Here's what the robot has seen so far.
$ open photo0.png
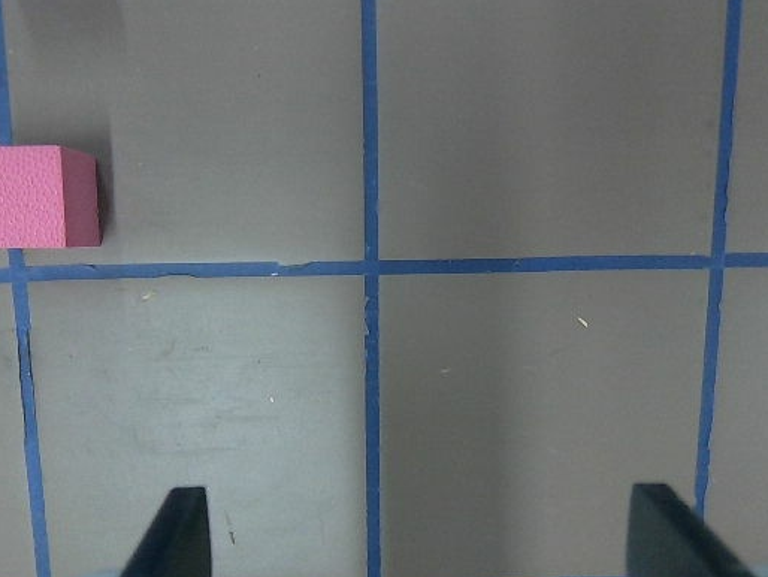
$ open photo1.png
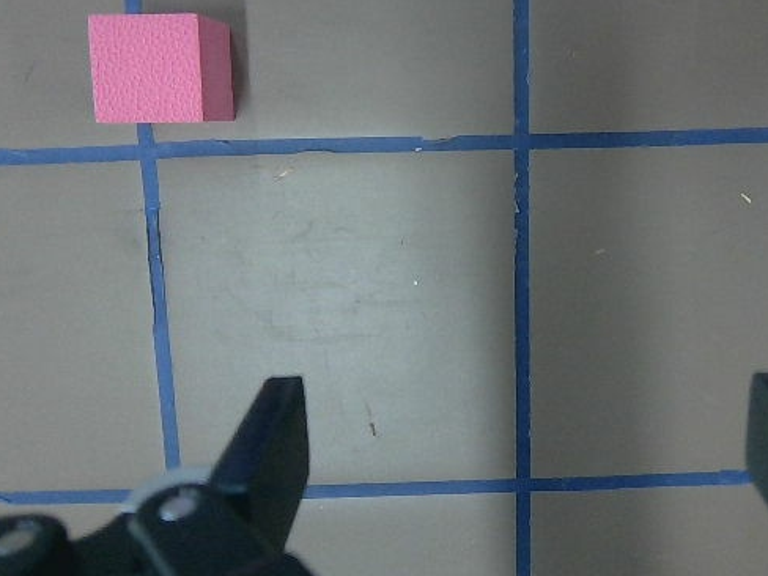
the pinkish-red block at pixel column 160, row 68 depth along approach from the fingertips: 26 centimetres
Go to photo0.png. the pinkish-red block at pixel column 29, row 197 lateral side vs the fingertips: left
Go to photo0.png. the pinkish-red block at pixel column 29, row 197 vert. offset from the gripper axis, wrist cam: up: 6 centimetres
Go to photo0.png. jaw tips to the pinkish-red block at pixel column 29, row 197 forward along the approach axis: 26 centimetres
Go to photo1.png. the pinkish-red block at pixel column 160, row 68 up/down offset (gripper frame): up: 6 centimetres
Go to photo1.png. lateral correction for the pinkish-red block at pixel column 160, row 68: left: 19 centimetres
